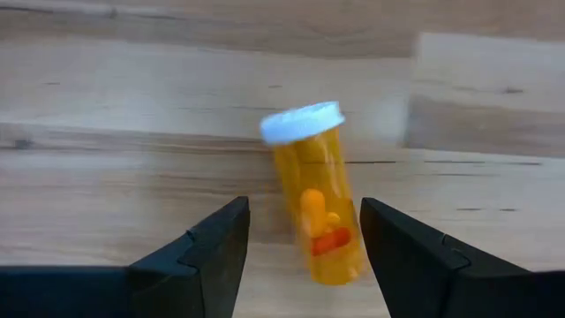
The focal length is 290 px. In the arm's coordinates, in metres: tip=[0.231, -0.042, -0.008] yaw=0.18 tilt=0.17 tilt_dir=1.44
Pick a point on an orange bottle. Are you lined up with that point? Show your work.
Orange bottle: pixel (314, 194)
Where the gripper would land: (310, 211)
Error right in the picture ≈ 0.001 m
Error up in the picture ≈ 0.009 m
Picture right, in the arm's axes = (cos(yaw), sin(yaw)) = (cos(0.18), sin(0.18)) = (0.984, 0.179)
Picture up, in the arm's axes = (-sin(yaw), cos(yaw)) = (-0.179, 0.984)
Move = error right · picture right + error up · picture up = 0.001 · (0.984, 0.179) + 0.009 · (-0.179, 0.984) = (-0.001, 0.009) m
New position = tip + move = (0.231, -0.042) + (-0.001, 0.009) = (0.230, -0.033) m
Length of the move = √((-0.001)² + 0.009²) = 0.009 m
Lined up (within 0.02 m)? 0.009 < 0.02, so yes
